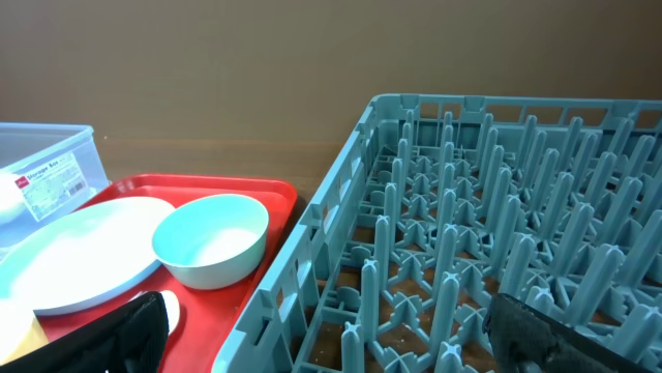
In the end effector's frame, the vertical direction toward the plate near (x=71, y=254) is down.
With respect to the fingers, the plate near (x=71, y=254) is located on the left.
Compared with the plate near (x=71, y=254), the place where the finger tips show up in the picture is lower.
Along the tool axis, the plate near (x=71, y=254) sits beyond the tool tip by 251 mm.
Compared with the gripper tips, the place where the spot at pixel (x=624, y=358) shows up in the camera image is lower.
